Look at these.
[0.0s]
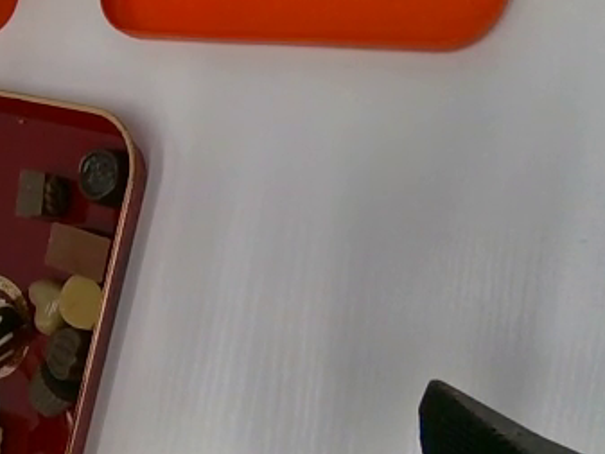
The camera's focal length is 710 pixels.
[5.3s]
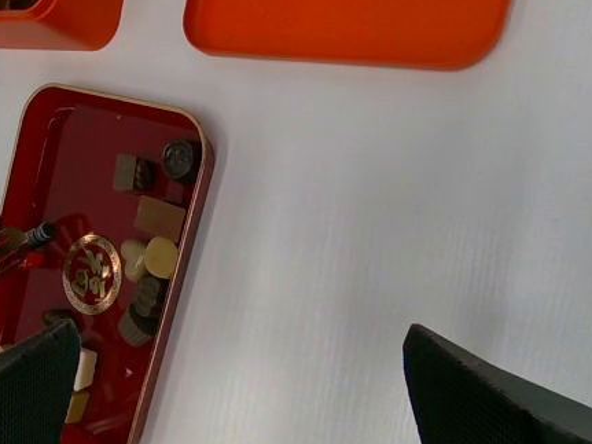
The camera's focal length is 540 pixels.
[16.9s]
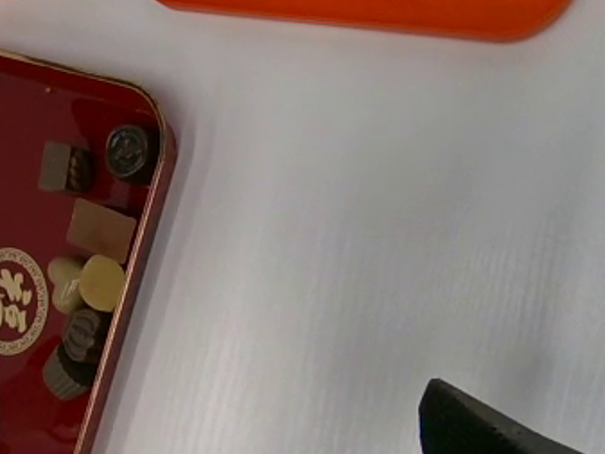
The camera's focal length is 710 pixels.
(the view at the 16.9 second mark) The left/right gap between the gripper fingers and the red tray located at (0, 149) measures 4.4 in to the left.
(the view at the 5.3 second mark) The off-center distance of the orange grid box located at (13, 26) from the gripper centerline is 6.1 in to the left.
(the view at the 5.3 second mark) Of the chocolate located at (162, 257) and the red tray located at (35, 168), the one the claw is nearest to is the chocolate.
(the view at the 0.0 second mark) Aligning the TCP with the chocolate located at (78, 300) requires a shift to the left.
